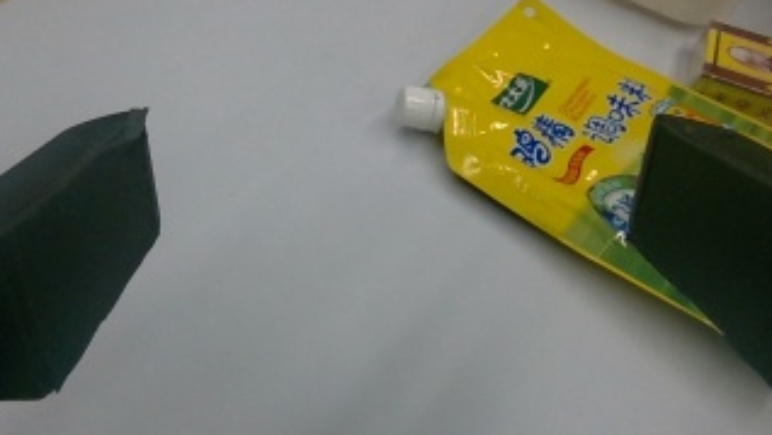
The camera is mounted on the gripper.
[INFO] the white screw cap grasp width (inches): 0.9
